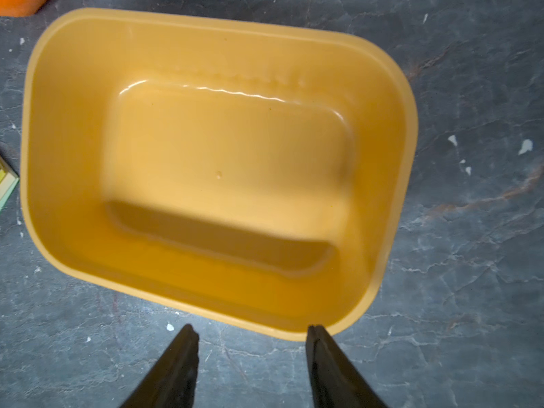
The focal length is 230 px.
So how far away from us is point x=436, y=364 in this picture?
Its depth is about 197 mm.
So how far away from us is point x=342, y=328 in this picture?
Its depth is about 138 mm.
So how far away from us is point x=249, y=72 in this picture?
Its depth is about 170 mm.
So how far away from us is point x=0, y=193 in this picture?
Its depth is about 223 mm.
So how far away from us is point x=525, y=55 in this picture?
Its depth is about 172 mm.
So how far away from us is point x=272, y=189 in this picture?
Its depth is about 193 mm.
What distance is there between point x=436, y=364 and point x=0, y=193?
They're about 445 mm apart.
